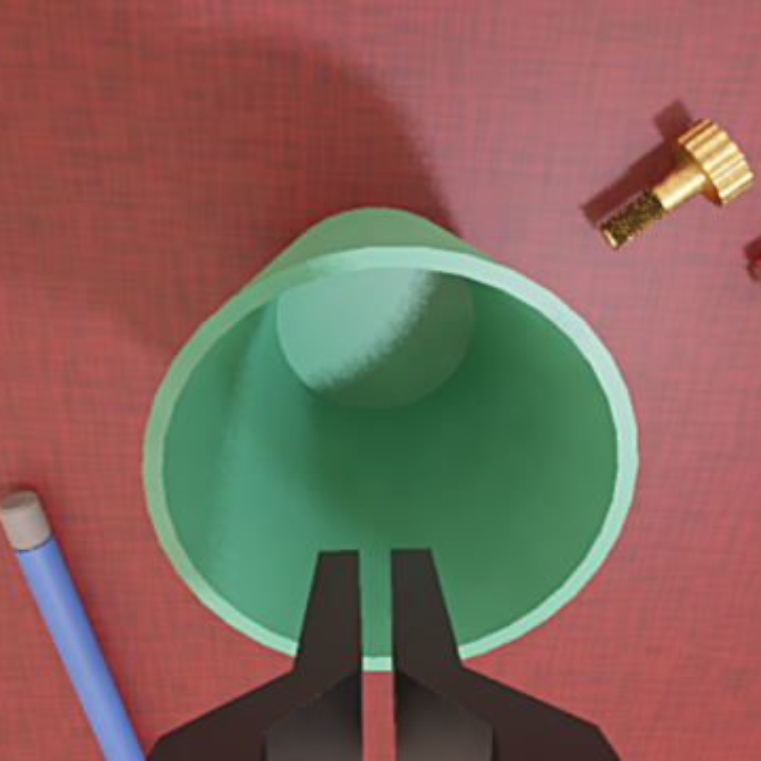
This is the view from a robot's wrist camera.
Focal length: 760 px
How far past the fingertips, in the pointing direction, is the cup?
Approx. 86 mm.
How far past the fingertips, in the pointing direction, is the pen?
Approx. 87 mm.
How far past the fingertips, in the pointing direction, is the bolt?
Approx. 93 mm.
How far past the fingertips, in the pointing direction, is the spot at pixel <523, 645>?
Approx. 99 mm.
